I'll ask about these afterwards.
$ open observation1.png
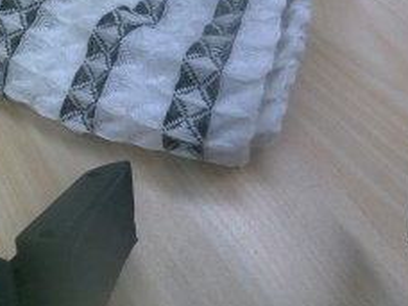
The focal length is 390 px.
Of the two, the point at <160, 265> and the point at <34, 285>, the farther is the point at <160, 265>.
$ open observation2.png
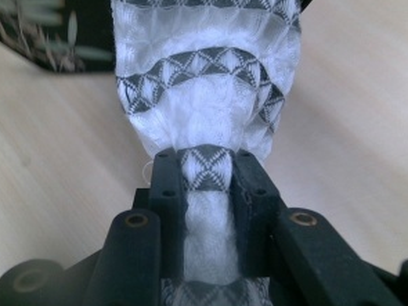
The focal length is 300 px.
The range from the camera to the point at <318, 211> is 16.3 cm.
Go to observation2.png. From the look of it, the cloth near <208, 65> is 10.0 cm from the camera.
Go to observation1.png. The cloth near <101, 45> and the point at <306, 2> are 6.6 cm apart.
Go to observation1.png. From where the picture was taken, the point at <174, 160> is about 13.4 cm away.
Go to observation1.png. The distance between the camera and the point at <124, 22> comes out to 12.7 cm.
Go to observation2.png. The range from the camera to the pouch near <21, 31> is 14.2 cm.
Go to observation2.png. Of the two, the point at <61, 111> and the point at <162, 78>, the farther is the point at <61, 111>.
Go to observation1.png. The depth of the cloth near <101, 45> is 12.6 cm.
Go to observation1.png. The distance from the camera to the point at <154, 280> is 11.4 cm.
